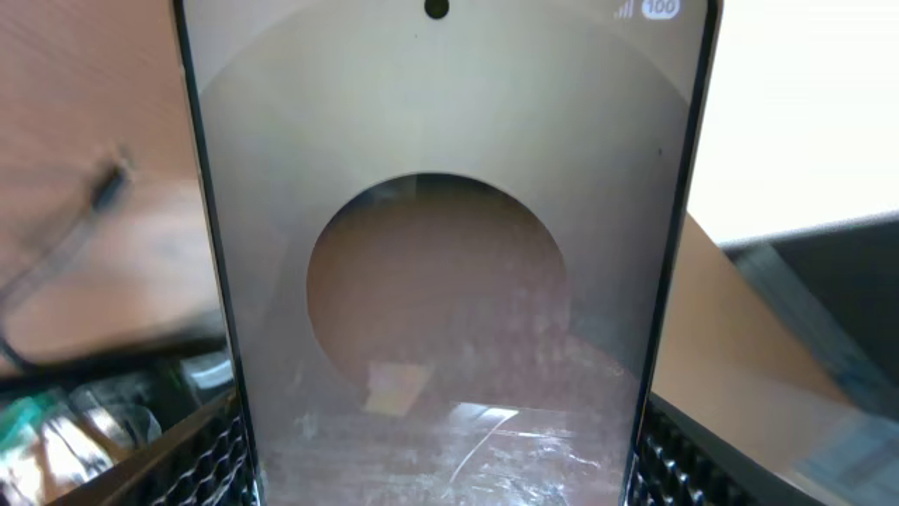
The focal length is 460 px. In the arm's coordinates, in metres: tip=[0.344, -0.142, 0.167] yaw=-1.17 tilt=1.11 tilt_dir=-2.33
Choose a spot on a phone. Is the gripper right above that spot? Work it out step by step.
Phone: at (447, 139)
Going straight down, the gripper lands at: (448, 415)
Gap right in the picture ≈ 0.029 m
Gap up in the picture ≈ 0.033 m
Picture right, in the arm's axes = (cos(yaw), sin(yaw)) = (cos(-1.17), sin(-1.17)) = (0.390, -0.921)
Picture up, in the arm's axes = (-sin(yaw), cos(yaw)) = (0.921, 0.390)
Move = gap right * picture right + gap up * picture up = 0.029 * (0.390, -0.921) + 0.033 * (0.921, 0.390) = (0.042, -0.014) m
Goal = tip + move = (0.344, -0.142) + (0.042, -0.014) = (0.386, -0.156) m
Distance to move = sqrt(0.042^2 + (-0.014)^2) = 0.044 m
Lined up (within 0.02 m)? 0.044 >= 0.02, so no
